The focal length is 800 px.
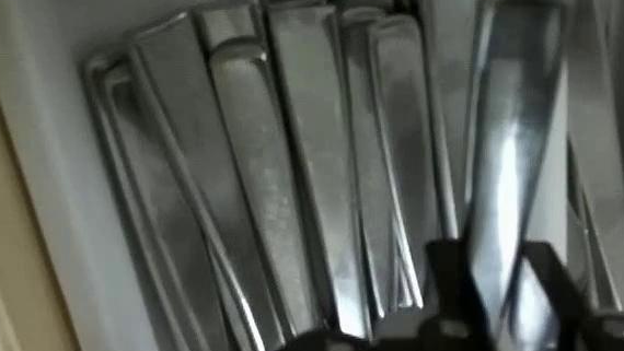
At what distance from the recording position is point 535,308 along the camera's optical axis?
5.75 inches

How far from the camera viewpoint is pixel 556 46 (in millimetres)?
137

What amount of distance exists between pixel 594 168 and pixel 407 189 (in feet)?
0.192

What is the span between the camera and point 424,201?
0.734 feet

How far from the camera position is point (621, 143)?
23.6 cm

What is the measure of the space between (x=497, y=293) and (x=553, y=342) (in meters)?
0.021

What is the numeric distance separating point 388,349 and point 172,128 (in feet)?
0.310

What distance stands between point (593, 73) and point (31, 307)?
161 millimetres

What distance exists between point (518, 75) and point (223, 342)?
126 mm

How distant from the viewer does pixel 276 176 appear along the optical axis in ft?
0.694

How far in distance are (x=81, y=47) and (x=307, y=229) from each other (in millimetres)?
76

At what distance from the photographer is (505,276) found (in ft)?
0.508

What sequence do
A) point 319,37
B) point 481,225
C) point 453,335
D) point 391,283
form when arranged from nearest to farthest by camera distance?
point 453,335 < point 481,225 < point 319,37 < point 391,283

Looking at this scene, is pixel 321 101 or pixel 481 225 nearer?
pixel 481 225

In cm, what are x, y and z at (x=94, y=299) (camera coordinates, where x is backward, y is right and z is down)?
(-17.8, -4.8, 2.7)

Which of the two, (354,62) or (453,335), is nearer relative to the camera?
(453,335)

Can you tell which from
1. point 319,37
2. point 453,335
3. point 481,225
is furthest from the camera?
point 319,37

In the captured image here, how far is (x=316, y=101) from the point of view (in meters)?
0.206

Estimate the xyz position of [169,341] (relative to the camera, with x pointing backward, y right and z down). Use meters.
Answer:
(-0.225, -0.040, 0.047)

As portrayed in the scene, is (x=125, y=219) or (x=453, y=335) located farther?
(x=125, y=219)

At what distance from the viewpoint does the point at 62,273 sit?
0.173 m

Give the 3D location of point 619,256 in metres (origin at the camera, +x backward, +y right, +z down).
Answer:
(-0.245, 0.095, 0.025)

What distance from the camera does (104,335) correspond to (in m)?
0.182
